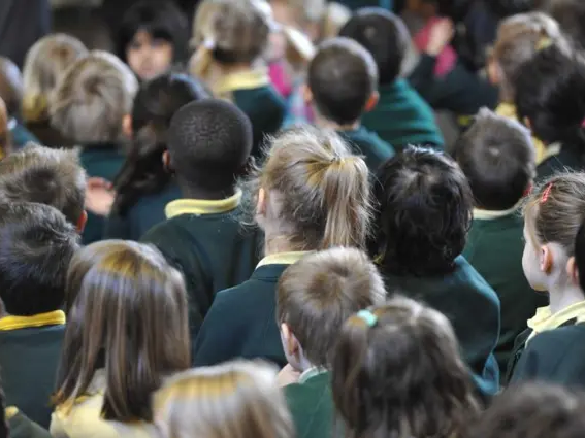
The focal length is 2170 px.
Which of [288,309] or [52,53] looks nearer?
[288,309]

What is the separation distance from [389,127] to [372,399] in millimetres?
4868

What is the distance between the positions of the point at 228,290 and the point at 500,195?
42.1 inches

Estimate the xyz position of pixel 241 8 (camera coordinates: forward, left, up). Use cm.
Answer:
(776, 18, 75)

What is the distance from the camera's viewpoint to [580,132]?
6187 millimetres

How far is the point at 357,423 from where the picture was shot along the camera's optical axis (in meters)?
3.14

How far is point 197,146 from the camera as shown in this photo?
17.3ft

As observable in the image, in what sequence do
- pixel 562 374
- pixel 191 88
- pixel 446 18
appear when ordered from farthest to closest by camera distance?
1. pixel 446 18
2. pixel 191 88
3. pixel 562 374

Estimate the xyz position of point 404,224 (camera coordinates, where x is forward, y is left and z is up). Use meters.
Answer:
(4.39, -0.23, -0.01)

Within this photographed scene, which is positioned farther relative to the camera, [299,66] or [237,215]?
[299,66]

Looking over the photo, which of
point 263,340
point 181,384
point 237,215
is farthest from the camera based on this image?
point 237,215

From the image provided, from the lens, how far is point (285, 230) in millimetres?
4555

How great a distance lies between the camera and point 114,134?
22.6 ft

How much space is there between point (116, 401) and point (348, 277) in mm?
455

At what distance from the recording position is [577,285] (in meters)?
4.18

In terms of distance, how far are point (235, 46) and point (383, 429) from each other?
15.5 feet

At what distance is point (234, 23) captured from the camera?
303 inches

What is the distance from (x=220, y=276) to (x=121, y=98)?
1896 mm

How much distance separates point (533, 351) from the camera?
3644 millimetres

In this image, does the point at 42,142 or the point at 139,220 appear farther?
the point at 42,142

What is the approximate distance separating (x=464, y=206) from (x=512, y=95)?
119 inches

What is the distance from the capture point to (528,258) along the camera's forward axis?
14.5 feet

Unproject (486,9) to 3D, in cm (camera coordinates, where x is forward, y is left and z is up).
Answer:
(1006, -90, 97)
